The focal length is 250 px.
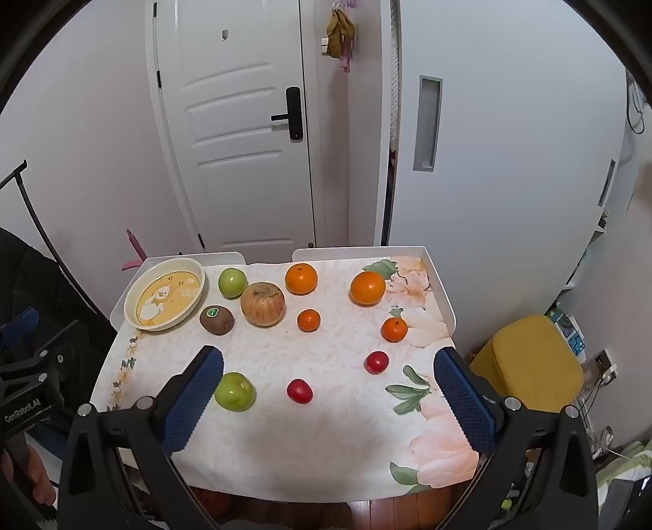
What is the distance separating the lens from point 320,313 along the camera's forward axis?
0.43 m

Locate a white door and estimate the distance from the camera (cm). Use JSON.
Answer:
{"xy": [245, 163], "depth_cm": 115.5}

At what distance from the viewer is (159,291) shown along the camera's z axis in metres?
0.47

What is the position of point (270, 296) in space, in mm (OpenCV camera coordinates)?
(-87, 28, 378)

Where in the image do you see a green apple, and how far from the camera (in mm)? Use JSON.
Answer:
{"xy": [235, 391], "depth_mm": 289}

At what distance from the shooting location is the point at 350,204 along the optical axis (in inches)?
50.91

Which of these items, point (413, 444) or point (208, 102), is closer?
point (413, 444)

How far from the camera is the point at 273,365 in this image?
1.216 ft

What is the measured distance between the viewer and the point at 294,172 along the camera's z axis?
4.005 feet

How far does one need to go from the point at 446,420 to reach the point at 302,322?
0.874 feet

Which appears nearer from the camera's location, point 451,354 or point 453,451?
point 451,354

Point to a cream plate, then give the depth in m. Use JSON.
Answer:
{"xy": [135, 300], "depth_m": 0.436}

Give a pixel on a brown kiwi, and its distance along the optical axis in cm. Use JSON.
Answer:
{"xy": [217, 320], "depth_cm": 37.6}

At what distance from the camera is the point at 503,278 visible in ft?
2.23

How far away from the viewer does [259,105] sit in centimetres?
92.3

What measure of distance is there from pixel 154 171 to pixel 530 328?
1.87 metres

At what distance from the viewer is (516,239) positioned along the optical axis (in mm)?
550

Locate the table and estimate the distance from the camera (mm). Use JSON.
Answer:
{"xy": [285, 469], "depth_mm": 264}

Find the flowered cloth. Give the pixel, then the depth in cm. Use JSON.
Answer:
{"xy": [432, 440], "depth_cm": 26.8}

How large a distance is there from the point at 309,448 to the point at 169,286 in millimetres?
443

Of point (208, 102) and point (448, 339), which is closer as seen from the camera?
point (448, 339)

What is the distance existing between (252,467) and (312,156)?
125.0 cm

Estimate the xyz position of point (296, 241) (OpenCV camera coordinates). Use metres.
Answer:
(-0.202, -0.236, 1.611)
